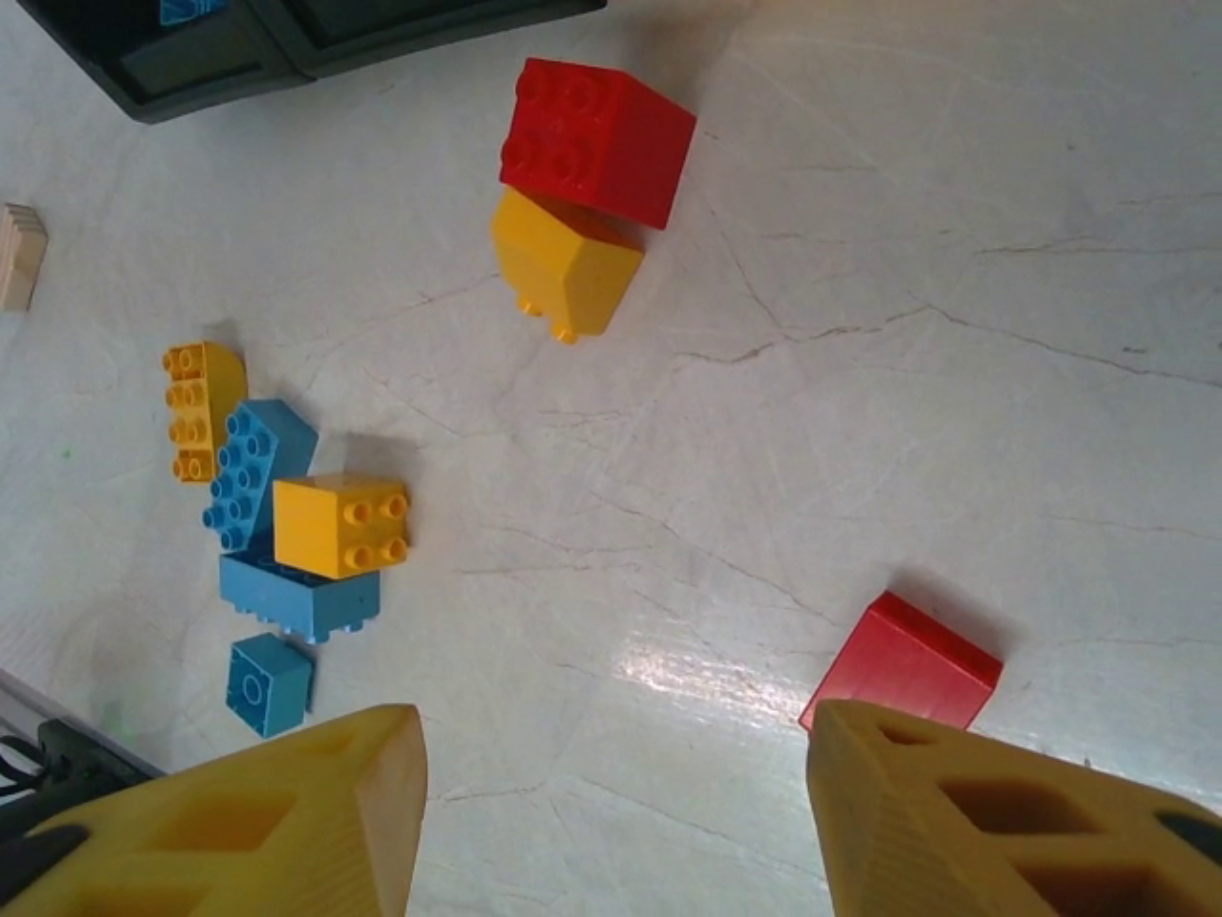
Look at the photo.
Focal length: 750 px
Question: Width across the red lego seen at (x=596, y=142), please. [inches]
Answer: 1.2 in.

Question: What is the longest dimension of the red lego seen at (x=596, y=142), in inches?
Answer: 1.9 in.

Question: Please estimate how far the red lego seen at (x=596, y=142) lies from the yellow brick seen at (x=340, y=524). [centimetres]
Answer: 15.8 cm.

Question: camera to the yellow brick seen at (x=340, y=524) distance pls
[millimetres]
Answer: 264 mm.

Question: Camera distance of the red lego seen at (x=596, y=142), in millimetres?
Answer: 181 mm.

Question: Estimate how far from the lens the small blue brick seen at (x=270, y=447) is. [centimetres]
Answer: 30.4 cm.

